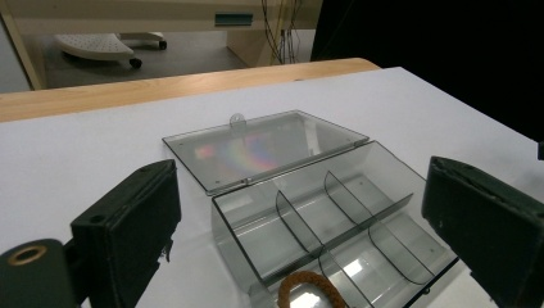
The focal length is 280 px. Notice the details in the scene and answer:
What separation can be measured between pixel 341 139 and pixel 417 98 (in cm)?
28.9

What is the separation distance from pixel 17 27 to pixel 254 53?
1.196 metres

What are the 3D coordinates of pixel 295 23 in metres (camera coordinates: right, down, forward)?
(0.139, -0.773, 1.645)

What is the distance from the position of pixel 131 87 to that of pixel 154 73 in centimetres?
141.8

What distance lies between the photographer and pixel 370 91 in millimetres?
484

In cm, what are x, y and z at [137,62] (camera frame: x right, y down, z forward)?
(-80.9, -55.4, 166.8)

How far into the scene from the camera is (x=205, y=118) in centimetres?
33.9

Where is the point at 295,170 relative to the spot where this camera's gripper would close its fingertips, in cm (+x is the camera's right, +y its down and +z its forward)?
(1.0, 0.6, 12.2)

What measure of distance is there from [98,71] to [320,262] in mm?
1804

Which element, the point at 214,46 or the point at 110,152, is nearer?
the point at 110,152

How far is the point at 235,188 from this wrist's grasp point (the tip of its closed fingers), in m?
0.100

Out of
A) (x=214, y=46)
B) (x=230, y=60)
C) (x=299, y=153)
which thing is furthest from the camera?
(x=214, y=46)

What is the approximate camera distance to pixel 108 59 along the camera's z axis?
5.161ft

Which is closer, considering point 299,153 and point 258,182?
point 258,182

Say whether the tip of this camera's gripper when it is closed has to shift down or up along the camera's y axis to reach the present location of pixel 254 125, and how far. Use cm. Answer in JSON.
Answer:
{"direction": "up", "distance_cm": 4.3}

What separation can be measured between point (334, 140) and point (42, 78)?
1.585 metres

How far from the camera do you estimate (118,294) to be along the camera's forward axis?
6.0 centimetres

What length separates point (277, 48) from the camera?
5.581ft

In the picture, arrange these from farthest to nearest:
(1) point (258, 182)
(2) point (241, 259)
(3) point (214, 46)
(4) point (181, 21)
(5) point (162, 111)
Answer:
(3) point (214, 46), (4) point (181, 21), (5) point (162, 111), (1) point (258, 182), (2) point (241, 259)

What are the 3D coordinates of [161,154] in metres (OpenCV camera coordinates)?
(-0.112, 0.000, 0.280)

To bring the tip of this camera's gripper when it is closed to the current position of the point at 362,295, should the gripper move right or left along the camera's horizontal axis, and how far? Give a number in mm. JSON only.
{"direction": "right", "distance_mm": 49}

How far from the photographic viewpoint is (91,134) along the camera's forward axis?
28.4 centimetres

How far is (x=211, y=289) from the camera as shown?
19.0 cm

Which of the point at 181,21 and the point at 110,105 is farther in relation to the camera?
the point at 181,21

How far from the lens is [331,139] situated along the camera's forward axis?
301 millimetres

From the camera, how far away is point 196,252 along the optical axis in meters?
0.209

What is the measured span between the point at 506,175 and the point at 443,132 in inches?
3.76
